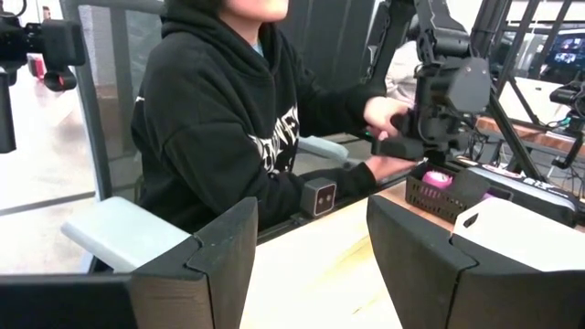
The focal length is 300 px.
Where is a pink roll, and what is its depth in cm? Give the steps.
Pixel: (436, 179)
Opposite edges: (425, 174), (450, 184)
Apparent size = sqrt((450 - 425)**2 + (184 - 174)**2) = 27 px
Real size ~ 4.4 cm
Distance = focal length * real size / apparent size = 300 * 4.4 / 27 = 48.9 cm
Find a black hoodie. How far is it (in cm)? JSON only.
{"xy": [219, 110], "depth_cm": 40.9}
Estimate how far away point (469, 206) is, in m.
0.461
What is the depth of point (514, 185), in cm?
51.6
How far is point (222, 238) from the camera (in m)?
0.073
